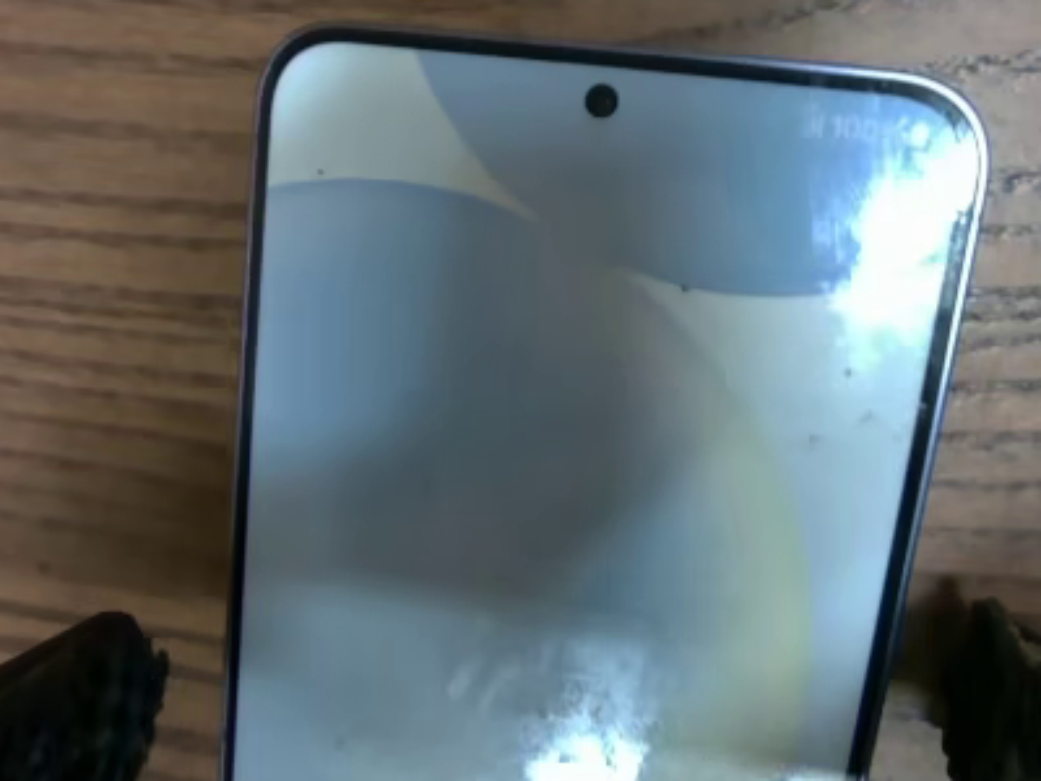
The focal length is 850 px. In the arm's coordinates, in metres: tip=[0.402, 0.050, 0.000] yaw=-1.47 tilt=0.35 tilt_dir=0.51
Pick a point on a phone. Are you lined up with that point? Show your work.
Phone: at (589, 410)
Spot straight below the gripper: (554, 653)
Error right in the picture ≈ 0.004 m
Error up in the picture ≈ 0.028 m
Picture right, in the arm's axes = (cos(yaw), sin(yaw)) = (cos(-1.47), sin(-1.47)) = (0.101, -0.995)
Picture up, in the arm's axes = (-sin(yaw), cos(yaw)) = (0.995, 0.101)
Move = error right · picture right + error up · picture up = 0.004 · (0.101, -0.995) + 0.028 · (0.995, 0.101) = (0.028, -0.001) m
Goal = tip + move = (0.402, 0.050) + (0.028, -0.001) = (0.430, 0.049) m
Distance to move = √(0.028² + (-0.001)²) = 0.028 m
Lined up (within 0.02 m)? 0.028 ≥ 0.02, so no
